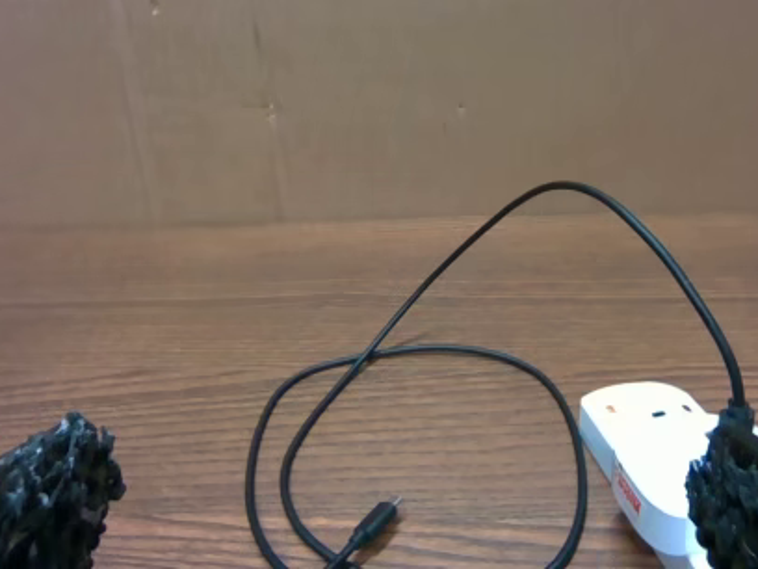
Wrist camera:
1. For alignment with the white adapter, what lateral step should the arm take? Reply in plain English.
Just about 0.123 m right.
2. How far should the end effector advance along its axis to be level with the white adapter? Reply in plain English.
Around 0.177 m forward.
